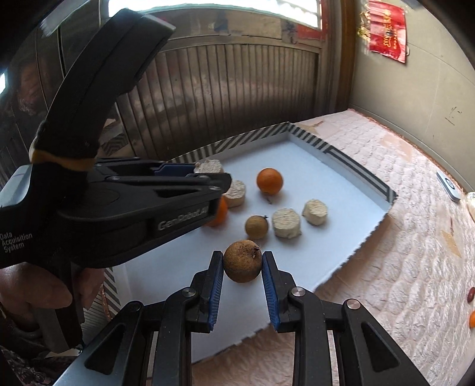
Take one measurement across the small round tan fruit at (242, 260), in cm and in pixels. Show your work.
Actual span ≈ 2.7 cm
Endpoints: (242, 240), (242, 282)
Span in the image = 282 − 240 = 42 px
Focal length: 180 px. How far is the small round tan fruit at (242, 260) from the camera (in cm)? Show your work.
Distance = focal length × actual span ÷ span in the image = 180 × 2.7 ÷ 42 = 11.6 cm
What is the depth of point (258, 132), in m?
0.28
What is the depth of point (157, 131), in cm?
31.8
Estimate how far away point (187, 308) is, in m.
0.07
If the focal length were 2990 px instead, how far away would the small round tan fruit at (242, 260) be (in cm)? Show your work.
Distance = focal length × actual span ÷ span in the image = 2990 × 2.7 ÷ 42 = 192.2 cm
